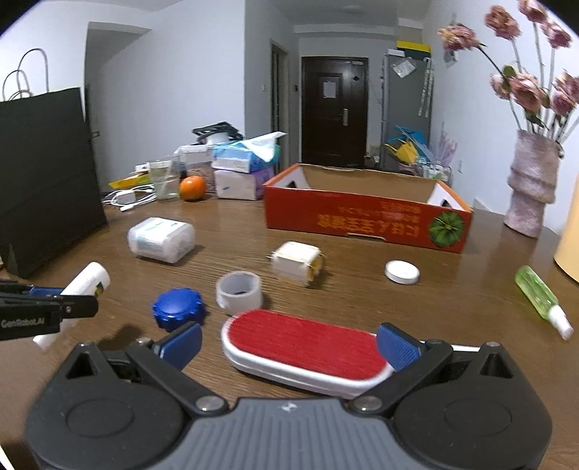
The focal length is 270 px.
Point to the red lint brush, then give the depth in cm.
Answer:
(308,347), 18.4 cm

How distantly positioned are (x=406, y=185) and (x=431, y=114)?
260.9cm

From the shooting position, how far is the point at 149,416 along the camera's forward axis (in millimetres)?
46

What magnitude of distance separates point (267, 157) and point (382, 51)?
457.6cm

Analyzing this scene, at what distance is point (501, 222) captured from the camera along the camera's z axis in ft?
1.676

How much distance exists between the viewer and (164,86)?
8.136ft

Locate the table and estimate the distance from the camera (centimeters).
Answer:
[452, 300], 26.8 centimeters

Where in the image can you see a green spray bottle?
(539, 300)

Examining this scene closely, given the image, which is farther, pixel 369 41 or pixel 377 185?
pixel 369 41

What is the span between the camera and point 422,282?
0.984ft

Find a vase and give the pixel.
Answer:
(532, 188)

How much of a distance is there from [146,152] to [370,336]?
146.36 inches

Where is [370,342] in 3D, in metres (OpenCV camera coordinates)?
(0.059, 0.060, 0.185)

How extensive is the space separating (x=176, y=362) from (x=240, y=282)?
7.05 inches

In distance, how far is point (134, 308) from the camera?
0.259 meters

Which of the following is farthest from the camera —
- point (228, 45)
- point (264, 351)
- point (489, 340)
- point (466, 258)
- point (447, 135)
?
point (228, 45)

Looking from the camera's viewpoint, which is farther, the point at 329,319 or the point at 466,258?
the point at 466,258

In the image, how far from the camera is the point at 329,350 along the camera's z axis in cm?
18.2

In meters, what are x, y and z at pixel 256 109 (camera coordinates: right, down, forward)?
(-0.397, -1.766, 2.760)

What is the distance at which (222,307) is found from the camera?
25.3cm

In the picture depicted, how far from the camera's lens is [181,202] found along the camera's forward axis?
58.5 cm

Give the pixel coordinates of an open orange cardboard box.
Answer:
[366,213]
